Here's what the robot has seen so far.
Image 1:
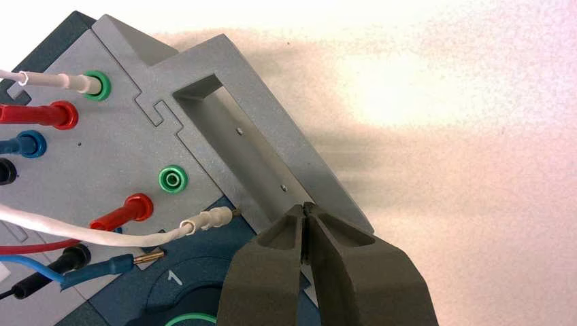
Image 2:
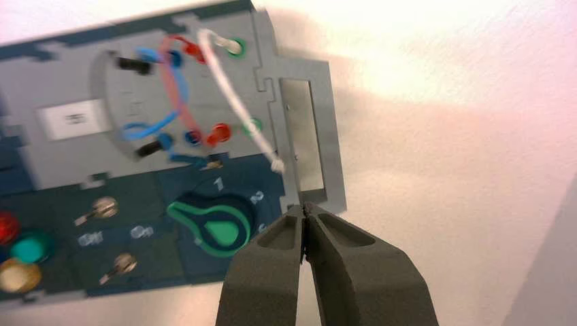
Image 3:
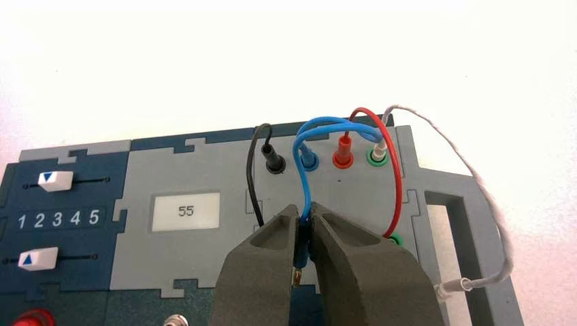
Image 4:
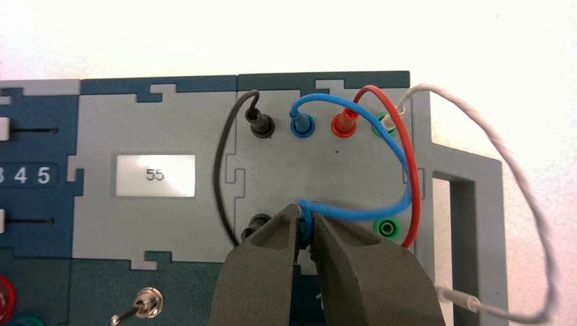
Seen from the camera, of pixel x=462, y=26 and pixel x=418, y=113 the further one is pixel x=462, y=26.
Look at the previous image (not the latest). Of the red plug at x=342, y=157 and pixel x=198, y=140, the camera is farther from pixel x=198, y=140.
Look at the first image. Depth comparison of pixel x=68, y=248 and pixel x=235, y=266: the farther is pixel x=68, y=248.
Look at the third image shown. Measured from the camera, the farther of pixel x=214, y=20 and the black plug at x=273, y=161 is pixel x=214, y=20.
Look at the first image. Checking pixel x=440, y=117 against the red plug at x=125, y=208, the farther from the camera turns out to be pixel x=440, y=117.
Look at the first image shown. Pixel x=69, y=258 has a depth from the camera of 14 cm.
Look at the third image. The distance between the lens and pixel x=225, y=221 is 20 cm.
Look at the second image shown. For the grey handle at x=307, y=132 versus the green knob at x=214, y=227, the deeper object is the grey handle.
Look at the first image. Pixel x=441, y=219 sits 22 cm from the camera.
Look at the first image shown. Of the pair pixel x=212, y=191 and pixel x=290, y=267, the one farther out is pixel x=212, y=191.
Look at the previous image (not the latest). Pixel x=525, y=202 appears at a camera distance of 25 cm.
